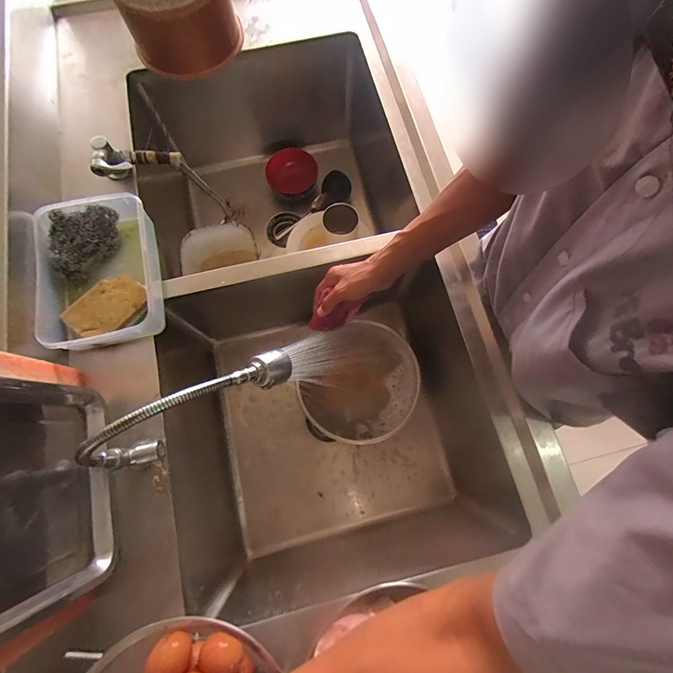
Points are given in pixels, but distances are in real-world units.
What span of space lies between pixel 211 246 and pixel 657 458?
0.82 m

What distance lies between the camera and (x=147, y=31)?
60.9 cm

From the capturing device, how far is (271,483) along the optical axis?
0.75 metres

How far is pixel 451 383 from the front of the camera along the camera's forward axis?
733 millimetres

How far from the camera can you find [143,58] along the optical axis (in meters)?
0.70

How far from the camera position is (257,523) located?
0.72 m

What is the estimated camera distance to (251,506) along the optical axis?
28.74 inches

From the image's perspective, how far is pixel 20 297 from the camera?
507 millimetres

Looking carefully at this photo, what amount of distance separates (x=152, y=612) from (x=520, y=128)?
825 millimetres

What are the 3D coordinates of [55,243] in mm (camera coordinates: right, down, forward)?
(-445, -148, 538)

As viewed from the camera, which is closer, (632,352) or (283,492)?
(632,352)

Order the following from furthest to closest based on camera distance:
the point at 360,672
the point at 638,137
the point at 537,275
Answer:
the point at 537,275, the point at 360,672, the point at 638,137

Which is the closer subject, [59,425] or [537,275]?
[537,275]

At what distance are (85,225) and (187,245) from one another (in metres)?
0.22

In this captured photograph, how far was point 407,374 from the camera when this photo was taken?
0.74 m

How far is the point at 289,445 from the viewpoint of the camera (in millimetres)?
779

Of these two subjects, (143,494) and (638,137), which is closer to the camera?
(638,137)

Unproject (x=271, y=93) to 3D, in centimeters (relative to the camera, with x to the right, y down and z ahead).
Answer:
(-16.4, -61.5, 85.9)

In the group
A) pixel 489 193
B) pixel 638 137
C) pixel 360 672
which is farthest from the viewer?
pixel 489 193

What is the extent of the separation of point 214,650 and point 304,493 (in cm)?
35.7

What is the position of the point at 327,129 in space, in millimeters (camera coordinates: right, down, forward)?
(-26, -617, 1010)

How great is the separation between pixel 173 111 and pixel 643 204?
1.03 metres

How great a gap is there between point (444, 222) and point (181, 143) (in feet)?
2.88
